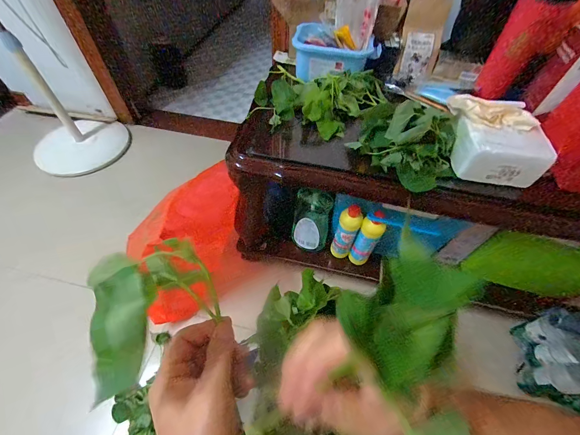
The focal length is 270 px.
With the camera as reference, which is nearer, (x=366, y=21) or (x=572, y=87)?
(x=572, y=87)

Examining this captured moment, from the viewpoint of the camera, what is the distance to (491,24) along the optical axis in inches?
24.82

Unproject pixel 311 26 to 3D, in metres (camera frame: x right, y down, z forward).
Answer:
(0.057, -0.501, 0.713)

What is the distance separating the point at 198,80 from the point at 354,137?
1.35 m

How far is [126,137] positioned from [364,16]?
4.048ft

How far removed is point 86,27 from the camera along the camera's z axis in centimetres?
118.0

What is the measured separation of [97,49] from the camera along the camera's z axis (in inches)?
48.77

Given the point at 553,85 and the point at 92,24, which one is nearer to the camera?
the point at 553,85

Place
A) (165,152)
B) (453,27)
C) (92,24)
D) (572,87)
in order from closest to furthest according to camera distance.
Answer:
(572,87) → (453,27) → (92,24) → (165,152)

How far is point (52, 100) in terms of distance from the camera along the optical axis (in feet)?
3.73

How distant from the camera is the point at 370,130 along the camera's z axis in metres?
0.60

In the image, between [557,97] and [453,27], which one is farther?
[453,27]

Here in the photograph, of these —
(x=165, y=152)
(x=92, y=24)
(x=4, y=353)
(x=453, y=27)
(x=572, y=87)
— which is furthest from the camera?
(x=165, y=152)

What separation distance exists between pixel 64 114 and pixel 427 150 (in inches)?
56.00

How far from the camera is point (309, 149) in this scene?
2.091ft

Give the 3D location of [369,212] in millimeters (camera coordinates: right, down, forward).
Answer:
(194, -12, 666)

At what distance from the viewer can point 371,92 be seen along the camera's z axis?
0.68m

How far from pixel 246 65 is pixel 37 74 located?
101.1cm

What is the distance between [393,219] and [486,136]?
24.1 cm

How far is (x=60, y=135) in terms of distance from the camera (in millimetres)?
1339

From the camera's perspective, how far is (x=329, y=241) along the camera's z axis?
2.730 ft

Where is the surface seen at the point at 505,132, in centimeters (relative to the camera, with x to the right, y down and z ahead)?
(40.2, -15.9, 50.7)

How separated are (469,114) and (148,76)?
4.991 feet
